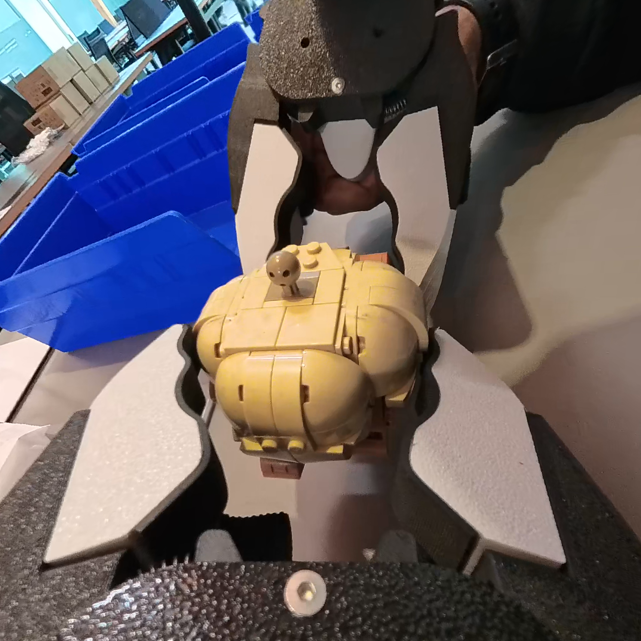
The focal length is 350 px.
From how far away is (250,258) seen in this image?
173mm

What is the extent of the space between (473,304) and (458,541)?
168 millimetres

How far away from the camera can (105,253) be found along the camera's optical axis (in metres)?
0.23

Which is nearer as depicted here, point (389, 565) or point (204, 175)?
point (389, 565)

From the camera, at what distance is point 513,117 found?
0.29 m

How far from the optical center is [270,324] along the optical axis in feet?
0.34

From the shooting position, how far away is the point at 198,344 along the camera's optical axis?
0.367 ft

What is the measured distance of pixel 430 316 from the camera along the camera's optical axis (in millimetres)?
213

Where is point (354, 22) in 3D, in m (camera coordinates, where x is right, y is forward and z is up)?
(0.014, 0.154, 0.118)

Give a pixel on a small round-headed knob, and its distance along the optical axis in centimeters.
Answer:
(283, 268), 10.1 centimeters

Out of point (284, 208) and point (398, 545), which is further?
point (284, 208)

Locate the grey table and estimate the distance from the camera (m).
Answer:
(590, 369), 0.160 m

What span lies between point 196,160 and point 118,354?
22.6cm

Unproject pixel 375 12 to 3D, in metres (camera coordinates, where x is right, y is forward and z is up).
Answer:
(0.021, 0.152, 0.120)

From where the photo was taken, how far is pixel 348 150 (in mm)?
190

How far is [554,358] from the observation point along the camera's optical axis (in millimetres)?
169

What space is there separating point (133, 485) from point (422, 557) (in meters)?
0.08

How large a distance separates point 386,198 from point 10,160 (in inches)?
123.04

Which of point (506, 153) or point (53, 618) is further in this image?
point (506, 153)
